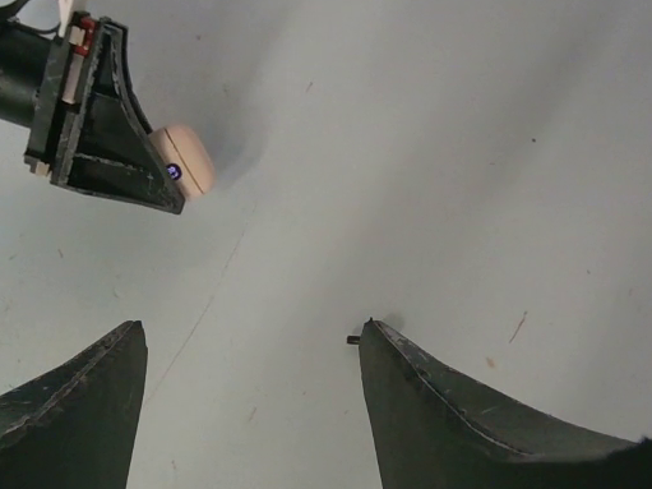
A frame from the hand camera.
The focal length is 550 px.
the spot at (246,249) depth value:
404 millimetres
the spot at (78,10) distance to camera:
300 millimetres
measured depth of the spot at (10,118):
310 millimetres
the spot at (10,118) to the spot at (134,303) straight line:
149 millimetres
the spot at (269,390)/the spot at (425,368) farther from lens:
The spot at (269,390)
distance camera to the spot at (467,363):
388 millimetres
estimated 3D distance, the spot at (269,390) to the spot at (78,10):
264 millimetres
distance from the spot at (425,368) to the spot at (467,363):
295 millimetres
